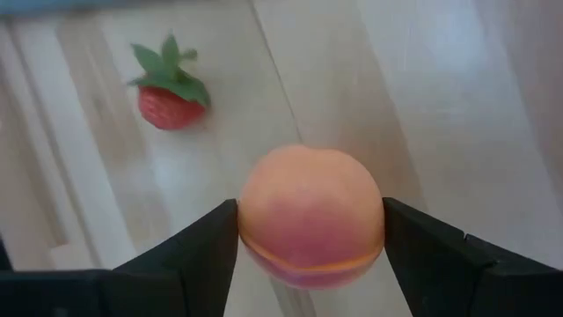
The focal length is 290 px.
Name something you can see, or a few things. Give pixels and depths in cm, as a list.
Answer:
- pink peach [310, 216]: 8.6 cm
- strawberry [169, 95]: 12.8 cm

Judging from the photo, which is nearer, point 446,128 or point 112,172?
point 446,128

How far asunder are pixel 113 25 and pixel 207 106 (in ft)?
0.273

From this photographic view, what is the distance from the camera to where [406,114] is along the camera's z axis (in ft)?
0.402

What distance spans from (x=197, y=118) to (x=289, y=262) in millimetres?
93

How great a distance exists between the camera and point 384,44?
0.399 ft

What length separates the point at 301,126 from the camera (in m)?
0.139

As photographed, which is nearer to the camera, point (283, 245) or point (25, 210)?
point (283, 245)

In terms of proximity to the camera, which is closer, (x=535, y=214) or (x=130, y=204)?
(x=535, y=214)

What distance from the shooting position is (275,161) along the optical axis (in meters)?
0.098

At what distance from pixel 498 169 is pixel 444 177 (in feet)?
0.064

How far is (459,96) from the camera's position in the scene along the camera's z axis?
11.5cm

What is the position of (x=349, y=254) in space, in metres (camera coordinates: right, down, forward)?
(0.020, 0.029, 0.087)

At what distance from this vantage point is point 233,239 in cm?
9.4

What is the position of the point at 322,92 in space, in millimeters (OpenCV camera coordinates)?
(18, -32, 133)

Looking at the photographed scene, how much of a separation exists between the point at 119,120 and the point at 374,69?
152mm

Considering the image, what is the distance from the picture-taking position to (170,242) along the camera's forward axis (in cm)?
7.0

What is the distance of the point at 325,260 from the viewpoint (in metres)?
0.086
